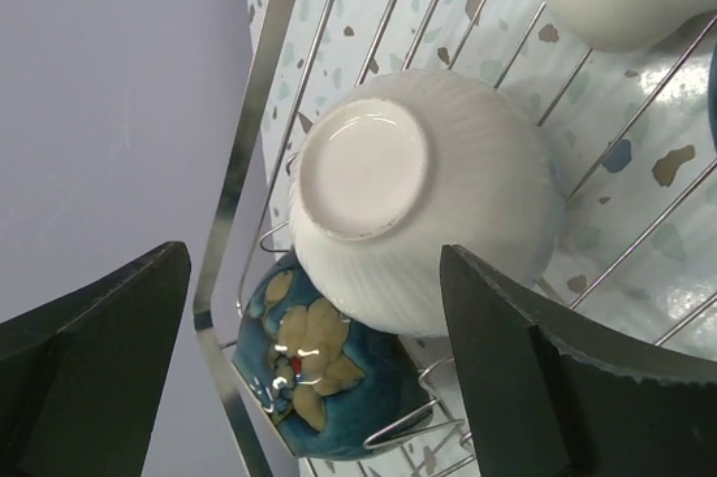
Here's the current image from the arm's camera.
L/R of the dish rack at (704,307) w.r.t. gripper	Right.
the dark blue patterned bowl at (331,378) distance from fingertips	112 mm.
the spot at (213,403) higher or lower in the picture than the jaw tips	Lower.
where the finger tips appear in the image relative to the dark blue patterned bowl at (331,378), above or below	Above.
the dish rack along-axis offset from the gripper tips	9 mm.
